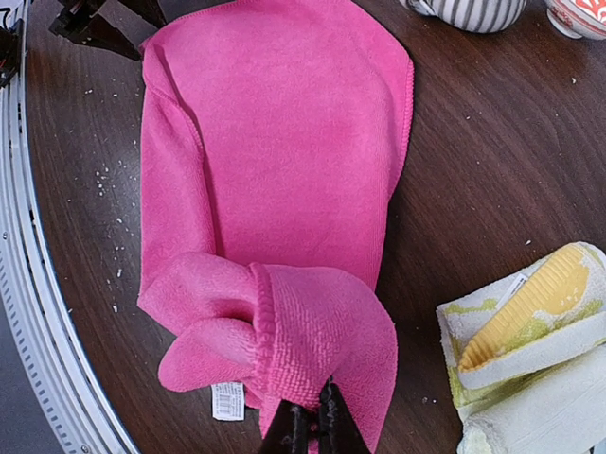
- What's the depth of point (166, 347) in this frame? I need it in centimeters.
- About 23.3 cm from the camera.
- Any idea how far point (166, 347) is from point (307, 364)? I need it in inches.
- Around 7.7 in.
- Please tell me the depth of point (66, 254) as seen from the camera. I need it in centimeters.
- 26.4 cm.
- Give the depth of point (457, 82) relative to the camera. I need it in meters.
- 0.227 m.
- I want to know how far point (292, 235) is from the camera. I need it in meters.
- I'd estimate 0.227 m.
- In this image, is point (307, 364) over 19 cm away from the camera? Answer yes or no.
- no
